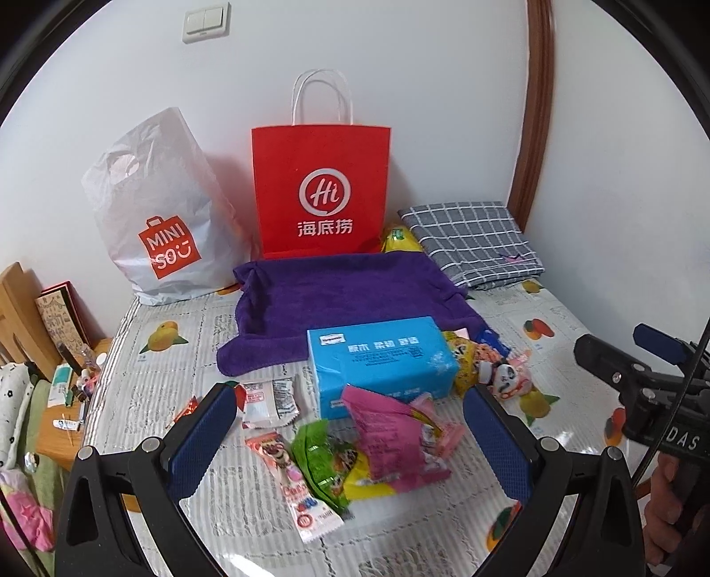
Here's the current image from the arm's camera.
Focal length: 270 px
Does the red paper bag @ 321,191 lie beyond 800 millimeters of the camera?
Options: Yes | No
No
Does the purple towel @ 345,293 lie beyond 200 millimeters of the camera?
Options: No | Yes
Yes
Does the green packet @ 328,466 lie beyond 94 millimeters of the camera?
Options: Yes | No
Yes
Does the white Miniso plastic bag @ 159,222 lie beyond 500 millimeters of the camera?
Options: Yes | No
No
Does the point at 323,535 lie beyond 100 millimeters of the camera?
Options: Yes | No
Yes
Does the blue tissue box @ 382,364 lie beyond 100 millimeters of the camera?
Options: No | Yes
Yes
